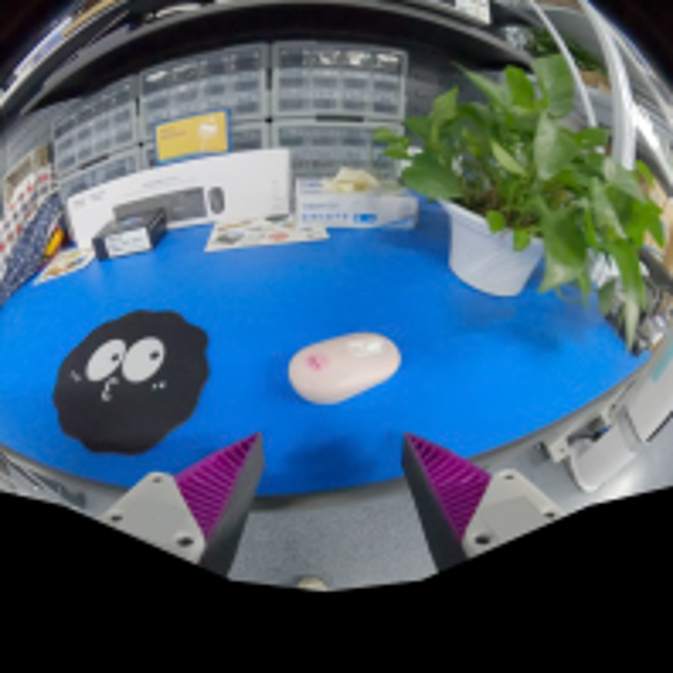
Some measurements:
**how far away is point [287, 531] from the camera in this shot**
32.0 inches.

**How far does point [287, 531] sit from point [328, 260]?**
33.9 inches.

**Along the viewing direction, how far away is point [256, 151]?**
18.7 inches.

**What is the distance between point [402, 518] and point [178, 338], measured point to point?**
36.5 inches.

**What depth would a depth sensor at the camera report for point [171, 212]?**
19.7 inches.

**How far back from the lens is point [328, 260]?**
17.0 inches.

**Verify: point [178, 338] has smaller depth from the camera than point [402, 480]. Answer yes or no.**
No.

